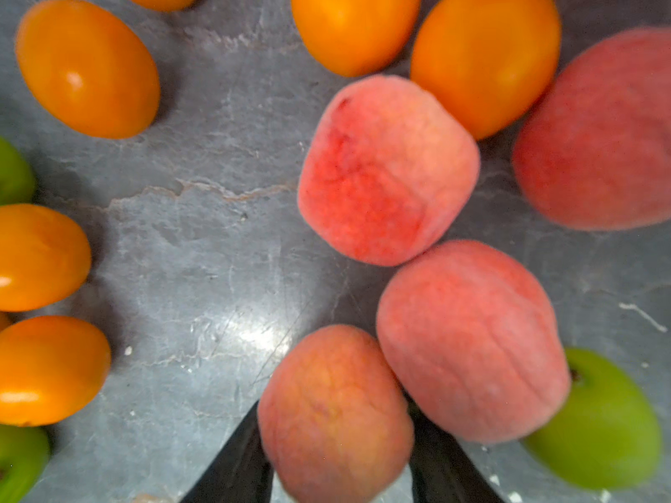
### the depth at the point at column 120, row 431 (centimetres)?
about 11.7 centimetres

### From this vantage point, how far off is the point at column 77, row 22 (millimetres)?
about 73 millimetres

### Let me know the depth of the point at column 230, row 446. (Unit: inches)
about 2.9 inches

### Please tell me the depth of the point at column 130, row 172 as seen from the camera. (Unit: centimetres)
about 10.4 centimetres

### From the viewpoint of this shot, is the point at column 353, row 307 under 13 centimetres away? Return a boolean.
true

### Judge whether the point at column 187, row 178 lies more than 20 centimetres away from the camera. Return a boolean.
false

